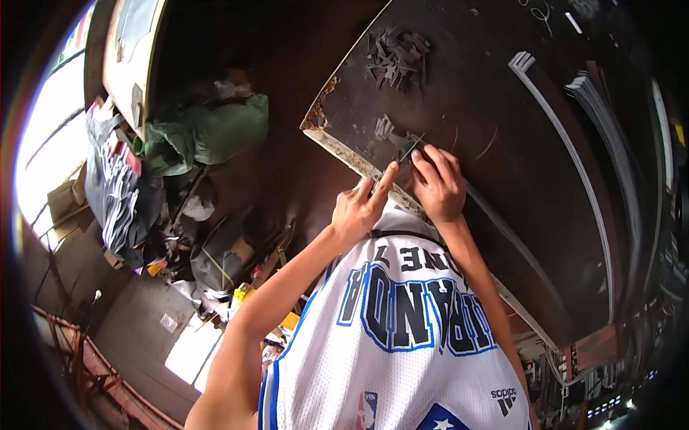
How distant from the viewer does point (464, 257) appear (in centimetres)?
33.5

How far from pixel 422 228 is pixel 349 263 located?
183mm

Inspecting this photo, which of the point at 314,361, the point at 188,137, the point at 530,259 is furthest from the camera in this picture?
the point at 188,137

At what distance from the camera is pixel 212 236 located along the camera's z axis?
4.895 ft

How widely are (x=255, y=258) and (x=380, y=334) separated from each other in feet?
5.280

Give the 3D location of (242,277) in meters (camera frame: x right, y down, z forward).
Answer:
(-0.835, 0.453, 1.422)

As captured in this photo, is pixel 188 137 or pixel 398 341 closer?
pixel 398 341

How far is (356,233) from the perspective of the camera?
36.8 centimetres

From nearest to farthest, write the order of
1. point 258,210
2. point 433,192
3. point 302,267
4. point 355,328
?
point 355,328
point 433,192
point 302,267
point 258,210

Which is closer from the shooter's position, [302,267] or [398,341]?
[398,341]

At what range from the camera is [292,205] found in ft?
5.882

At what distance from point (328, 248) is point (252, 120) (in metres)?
1.069

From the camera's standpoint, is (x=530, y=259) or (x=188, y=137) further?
(x=188, y=137)

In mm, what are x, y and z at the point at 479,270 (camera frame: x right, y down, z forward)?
(209, 93, 325)

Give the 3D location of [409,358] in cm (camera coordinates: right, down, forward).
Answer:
(4.8, 12.9, 16.4)

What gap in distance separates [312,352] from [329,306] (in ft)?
0.229

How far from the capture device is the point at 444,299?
22.3cm

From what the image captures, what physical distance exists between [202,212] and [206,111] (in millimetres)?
1453

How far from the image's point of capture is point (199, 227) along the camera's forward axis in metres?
2.418

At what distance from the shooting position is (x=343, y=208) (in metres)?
0.371

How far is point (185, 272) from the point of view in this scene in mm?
2115

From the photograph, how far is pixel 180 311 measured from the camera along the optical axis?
2130mm

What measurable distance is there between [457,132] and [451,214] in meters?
0.139
